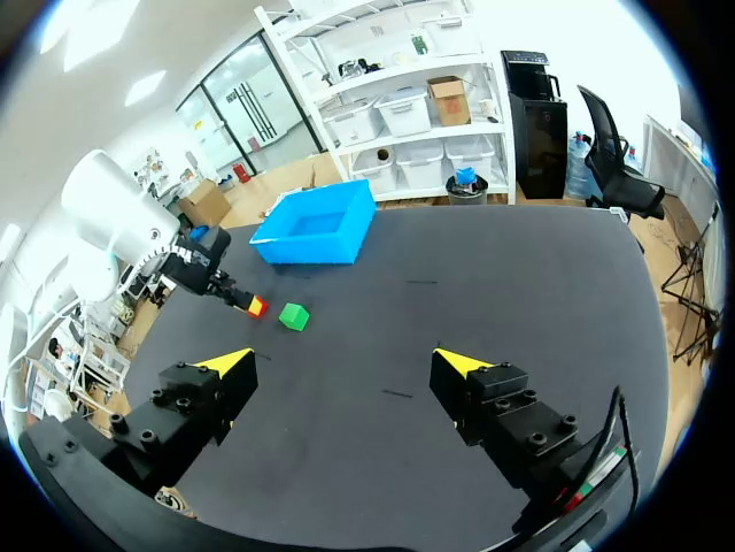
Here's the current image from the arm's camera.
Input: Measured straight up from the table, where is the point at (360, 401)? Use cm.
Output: 0.0 cm.
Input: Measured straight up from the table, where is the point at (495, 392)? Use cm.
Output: 19.1 cm.
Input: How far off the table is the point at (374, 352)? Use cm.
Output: 0.0 cm.
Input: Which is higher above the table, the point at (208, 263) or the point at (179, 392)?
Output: The point at (179, 392).
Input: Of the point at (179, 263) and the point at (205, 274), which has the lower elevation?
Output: The point at (205, 274).
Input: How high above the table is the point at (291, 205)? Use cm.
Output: 4.6 cm.
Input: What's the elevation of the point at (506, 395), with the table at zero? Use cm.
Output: 18.7 cm.
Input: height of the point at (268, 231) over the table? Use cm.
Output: 5.2 cm.
